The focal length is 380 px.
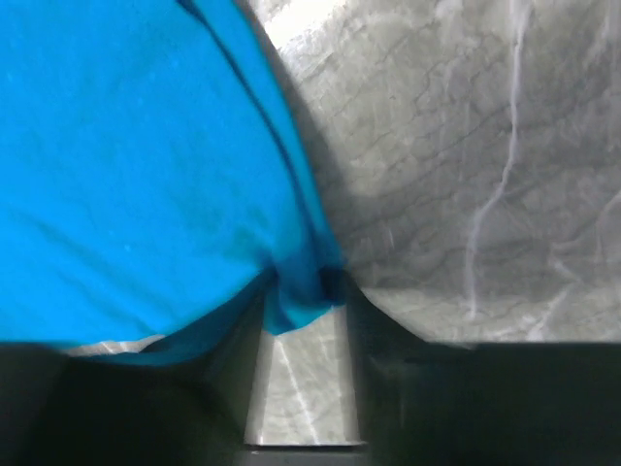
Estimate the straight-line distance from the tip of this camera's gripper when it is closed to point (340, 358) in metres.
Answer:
0.055

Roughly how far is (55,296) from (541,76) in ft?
0.930

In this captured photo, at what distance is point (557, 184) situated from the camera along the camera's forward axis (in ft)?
0.344

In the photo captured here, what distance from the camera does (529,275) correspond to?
0.405ft

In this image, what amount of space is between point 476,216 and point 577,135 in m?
0.034

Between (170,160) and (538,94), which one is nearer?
(538,94)

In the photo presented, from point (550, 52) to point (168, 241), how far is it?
0.156 meters

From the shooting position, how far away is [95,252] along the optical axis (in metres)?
0.200

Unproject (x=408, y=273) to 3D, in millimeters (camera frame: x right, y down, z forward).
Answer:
(33, 15, 140)

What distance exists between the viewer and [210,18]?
0.361ft

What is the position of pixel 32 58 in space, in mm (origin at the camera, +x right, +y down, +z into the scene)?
(-108, -65, 142)

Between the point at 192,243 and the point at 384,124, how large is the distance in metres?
0.101

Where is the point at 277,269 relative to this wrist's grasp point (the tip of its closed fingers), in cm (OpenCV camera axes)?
(-1.2, -0.3, 0.7)

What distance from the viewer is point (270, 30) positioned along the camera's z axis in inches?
4.28

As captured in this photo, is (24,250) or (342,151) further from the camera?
(24,250)

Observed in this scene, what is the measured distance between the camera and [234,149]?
0.132 meters

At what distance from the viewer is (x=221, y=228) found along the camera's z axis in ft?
0.514

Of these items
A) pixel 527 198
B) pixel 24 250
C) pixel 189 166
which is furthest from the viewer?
pixel 24 250

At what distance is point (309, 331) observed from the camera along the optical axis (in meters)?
0.178

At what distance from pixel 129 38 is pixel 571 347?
0.142m

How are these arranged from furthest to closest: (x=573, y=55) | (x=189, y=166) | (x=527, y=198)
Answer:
(x=189, y=166)
(x=527, y=198)
(x=573, y=55)

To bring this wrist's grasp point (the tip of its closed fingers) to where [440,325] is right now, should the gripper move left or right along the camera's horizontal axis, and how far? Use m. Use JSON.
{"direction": "right", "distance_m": 0.053}

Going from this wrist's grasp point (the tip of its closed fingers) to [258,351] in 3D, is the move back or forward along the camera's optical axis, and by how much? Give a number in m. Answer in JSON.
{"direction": "back", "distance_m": 0.046}

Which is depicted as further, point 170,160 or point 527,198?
point 170,160

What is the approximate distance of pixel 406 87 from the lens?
0.344 ft

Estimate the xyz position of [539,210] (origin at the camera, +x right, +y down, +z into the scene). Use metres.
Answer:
(0.065, -0.006, 0.110)

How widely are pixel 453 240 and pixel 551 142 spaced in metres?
0.041
